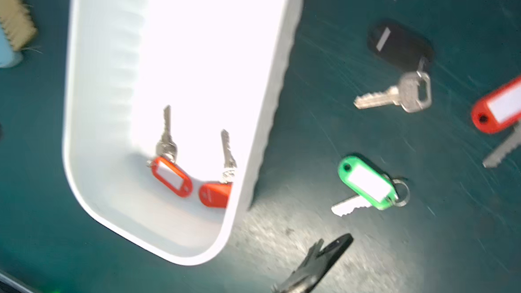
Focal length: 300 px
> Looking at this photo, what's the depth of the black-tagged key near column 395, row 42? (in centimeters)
~21.3 centimeters
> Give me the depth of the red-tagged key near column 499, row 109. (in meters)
~0.200 meters
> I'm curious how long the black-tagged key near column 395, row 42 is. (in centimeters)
~4.9 centimeters
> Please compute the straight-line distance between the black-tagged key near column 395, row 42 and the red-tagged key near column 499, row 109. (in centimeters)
~8.1 centimeters
